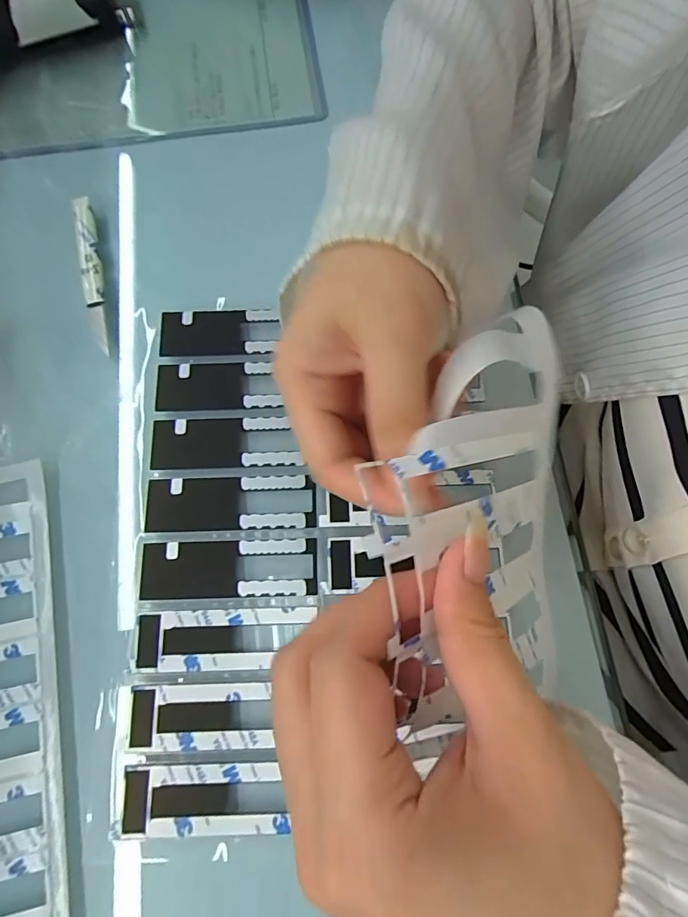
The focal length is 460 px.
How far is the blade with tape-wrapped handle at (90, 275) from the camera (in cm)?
27.2
